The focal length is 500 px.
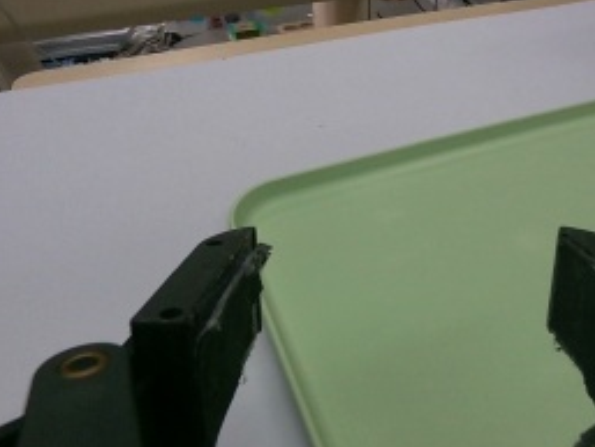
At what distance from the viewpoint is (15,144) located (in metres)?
0.400

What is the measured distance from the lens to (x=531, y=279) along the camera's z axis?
0.806 feet

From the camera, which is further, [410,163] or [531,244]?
[410,163]

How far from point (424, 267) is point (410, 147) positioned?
0.328 feet

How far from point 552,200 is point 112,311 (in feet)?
0.836

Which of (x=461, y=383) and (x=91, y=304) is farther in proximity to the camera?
(x=91, y=304)

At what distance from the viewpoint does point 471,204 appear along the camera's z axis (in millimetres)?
294

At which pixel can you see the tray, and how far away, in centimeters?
[573,202], 28.7 centimeters

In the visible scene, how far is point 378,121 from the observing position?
386 millimetres

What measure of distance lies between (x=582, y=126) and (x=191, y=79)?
33.1 centimetres

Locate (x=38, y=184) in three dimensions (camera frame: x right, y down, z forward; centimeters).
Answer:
(-16.8, -2.6, 35.7)

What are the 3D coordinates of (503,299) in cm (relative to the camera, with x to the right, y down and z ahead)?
(10.2, 3.8, 23.7)

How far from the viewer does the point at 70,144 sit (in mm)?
394

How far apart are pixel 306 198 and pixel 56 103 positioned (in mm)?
260

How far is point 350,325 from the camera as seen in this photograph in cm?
23.7

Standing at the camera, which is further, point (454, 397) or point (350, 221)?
point (350, 221)

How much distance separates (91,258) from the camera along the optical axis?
0.969 feet

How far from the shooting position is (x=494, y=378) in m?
0.207
